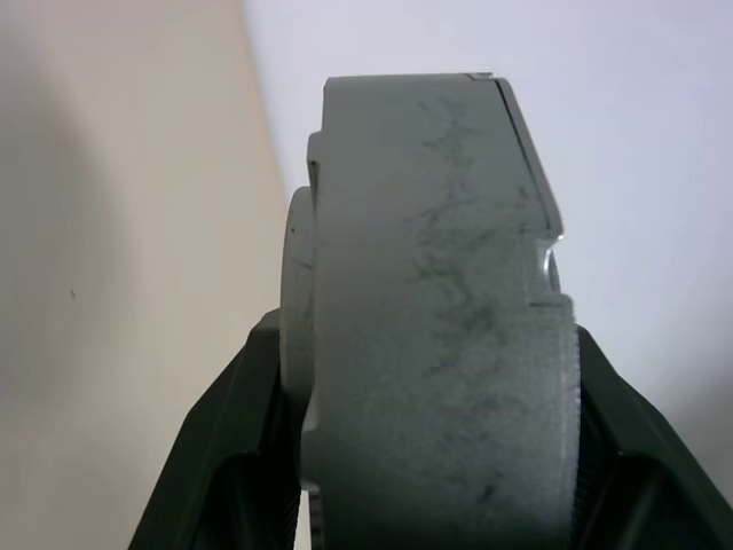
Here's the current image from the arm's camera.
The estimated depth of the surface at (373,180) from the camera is 7 cm.
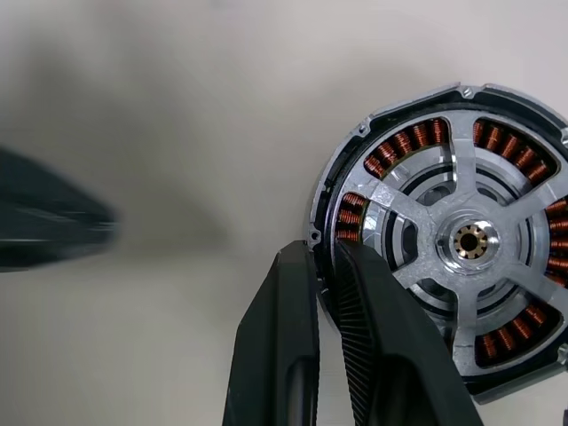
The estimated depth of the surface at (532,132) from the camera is 9 cm.
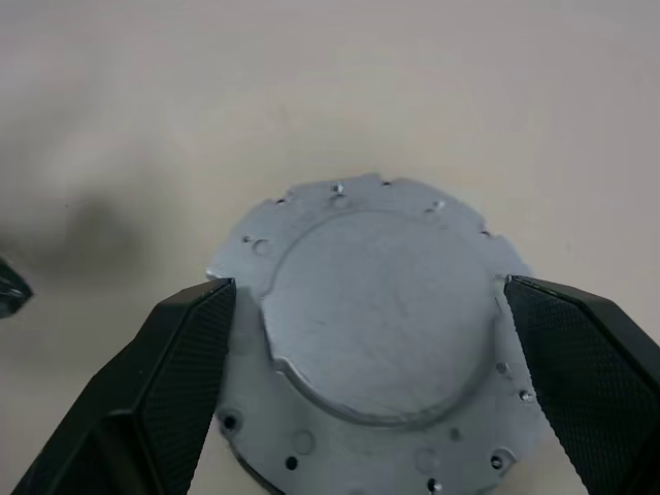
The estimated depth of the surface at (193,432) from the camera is 7 cm.
